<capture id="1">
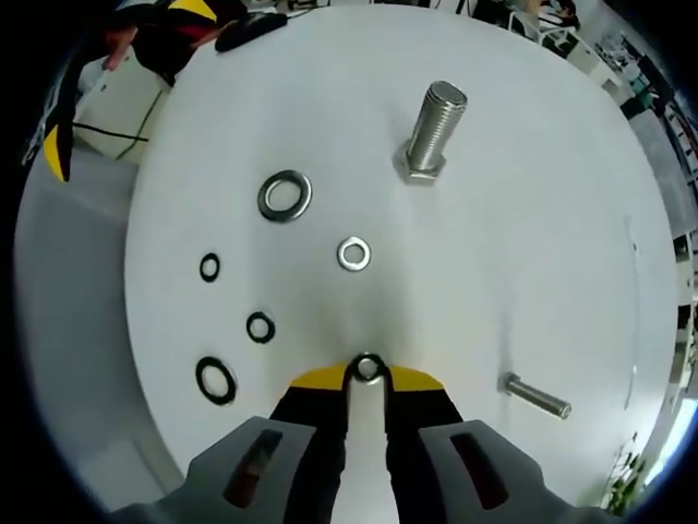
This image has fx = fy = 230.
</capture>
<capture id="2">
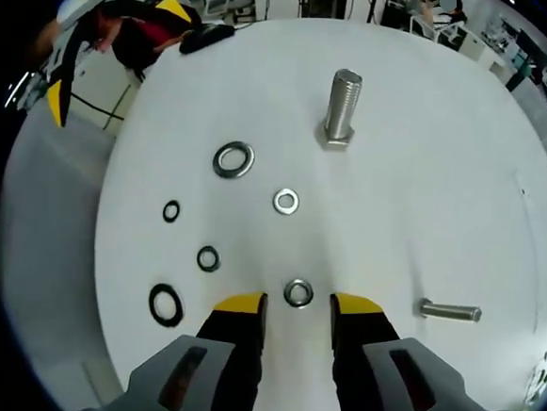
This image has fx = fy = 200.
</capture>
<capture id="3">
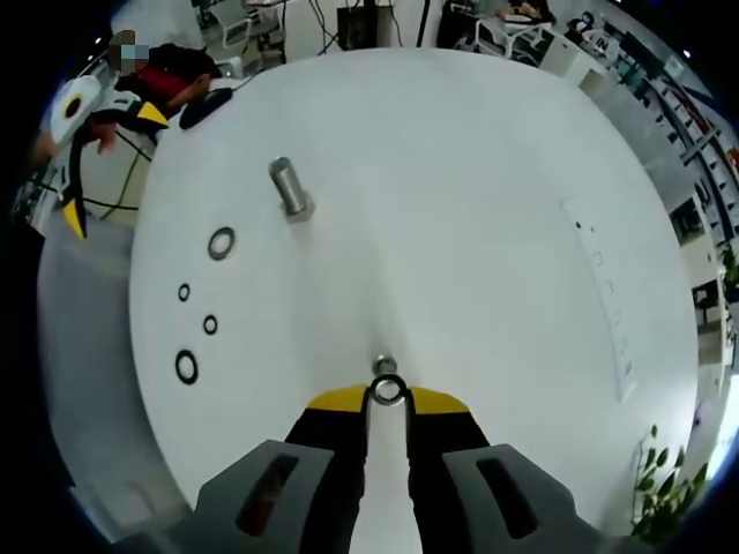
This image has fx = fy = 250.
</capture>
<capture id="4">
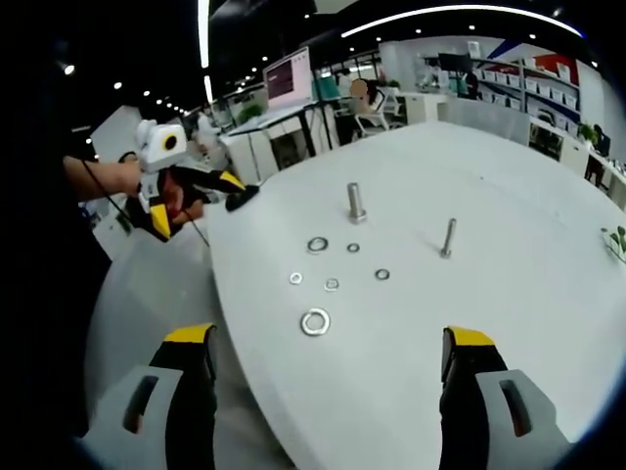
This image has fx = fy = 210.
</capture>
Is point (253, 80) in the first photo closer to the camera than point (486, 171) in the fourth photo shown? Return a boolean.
true
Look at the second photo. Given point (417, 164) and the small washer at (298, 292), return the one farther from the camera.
point (417, 164)
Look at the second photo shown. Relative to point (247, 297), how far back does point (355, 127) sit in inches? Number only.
3
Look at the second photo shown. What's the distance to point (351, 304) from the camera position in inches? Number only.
3
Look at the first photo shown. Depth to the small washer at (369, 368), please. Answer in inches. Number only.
5
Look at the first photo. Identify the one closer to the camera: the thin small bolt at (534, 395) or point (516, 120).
thin small bolt at (534, 395)
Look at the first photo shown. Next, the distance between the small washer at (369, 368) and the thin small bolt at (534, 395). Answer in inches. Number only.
4
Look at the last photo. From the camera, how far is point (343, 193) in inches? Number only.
17
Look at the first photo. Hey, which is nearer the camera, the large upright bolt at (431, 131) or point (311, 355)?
large upright bolt at (431, 131)
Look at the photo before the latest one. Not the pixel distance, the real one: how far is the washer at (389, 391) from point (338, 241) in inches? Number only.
5
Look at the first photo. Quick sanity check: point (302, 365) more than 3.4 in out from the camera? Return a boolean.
true
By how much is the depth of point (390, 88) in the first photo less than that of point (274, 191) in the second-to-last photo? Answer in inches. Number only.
3
